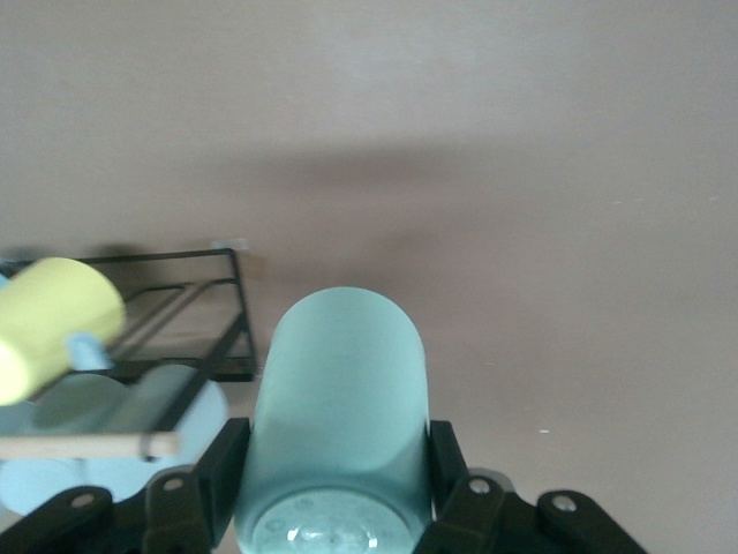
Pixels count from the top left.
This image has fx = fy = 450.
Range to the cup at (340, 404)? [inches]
5.3
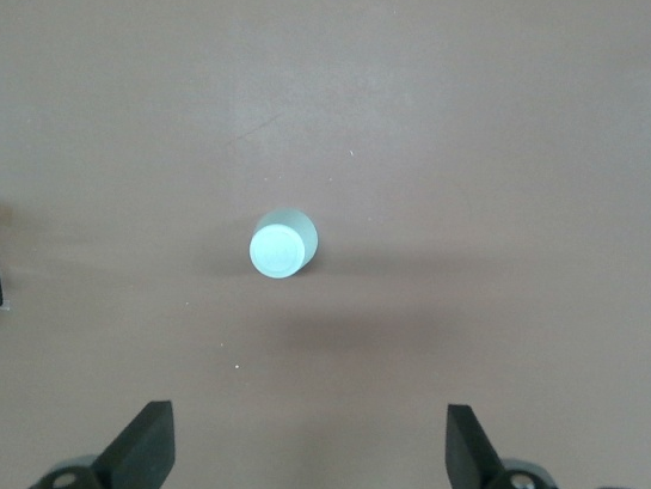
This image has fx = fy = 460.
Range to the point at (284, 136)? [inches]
21.1
